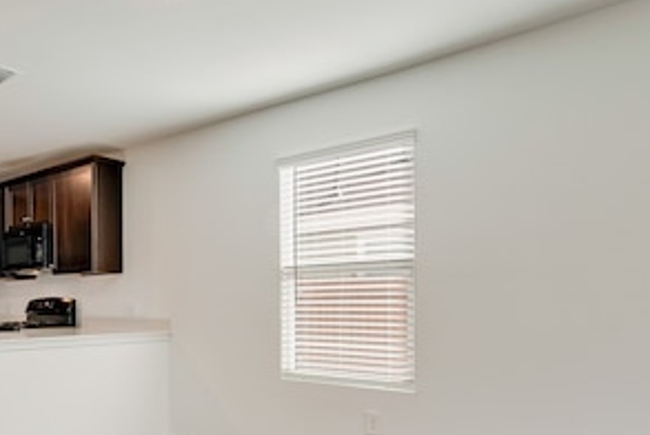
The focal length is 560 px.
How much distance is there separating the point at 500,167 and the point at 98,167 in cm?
310

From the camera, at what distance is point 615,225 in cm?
305

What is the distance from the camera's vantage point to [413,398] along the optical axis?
11.1 ft

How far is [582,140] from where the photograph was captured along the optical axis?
10.4 ft

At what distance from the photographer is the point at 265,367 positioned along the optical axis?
390cm

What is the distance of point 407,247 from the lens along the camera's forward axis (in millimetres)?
3541

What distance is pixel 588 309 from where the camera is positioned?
3038mm

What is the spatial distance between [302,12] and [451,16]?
2.32ft

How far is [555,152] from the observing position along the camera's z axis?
3.22 metres

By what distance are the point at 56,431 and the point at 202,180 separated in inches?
85.3

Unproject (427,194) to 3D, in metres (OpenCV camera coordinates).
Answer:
(0.51, -0.10, 3.49)

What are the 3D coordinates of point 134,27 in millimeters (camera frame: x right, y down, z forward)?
(-947, -911, 2749)

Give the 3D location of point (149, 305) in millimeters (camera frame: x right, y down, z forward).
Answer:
(-1500, 742, 4540)

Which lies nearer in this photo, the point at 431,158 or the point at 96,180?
the point at 431,158

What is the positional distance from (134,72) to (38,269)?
257cm

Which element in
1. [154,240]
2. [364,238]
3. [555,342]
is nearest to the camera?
[555,342]

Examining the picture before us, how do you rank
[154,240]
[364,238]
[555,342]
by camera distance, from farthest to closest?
[154,240] > [364,238] > [555,342]

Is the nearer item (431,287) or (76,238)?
(431,287)

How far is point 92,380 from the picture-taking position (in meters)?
3.71

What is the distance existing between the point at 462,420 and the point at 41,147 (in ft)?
12.4

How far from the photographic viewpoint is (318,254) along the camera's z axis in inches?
150

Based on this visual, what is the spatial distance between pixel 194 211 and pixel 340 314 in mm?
1472

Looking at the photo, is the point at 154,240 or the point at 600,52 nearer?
the point at 600,52
